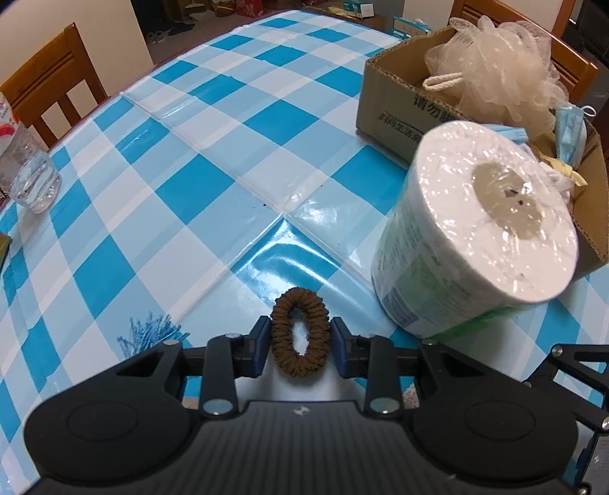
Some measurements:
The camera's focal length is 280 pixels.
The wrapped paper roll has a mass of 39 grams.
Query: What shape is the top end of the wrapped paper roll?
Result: Round
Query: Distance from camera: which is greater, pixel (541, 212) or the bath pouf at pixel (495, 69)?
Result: the bath pouf at pixel (495, 69)
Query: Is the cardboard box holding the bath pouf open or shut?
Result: Open at the top
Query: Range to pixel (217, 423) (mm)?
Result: 52 mm
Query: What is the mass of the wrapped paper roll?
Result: The wrapped paper roll has a mass of 39 grams.
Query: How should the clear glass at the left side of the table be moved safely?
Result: Grip it gently but firmly around its sides and keep it upright so it doesn't spill or break.
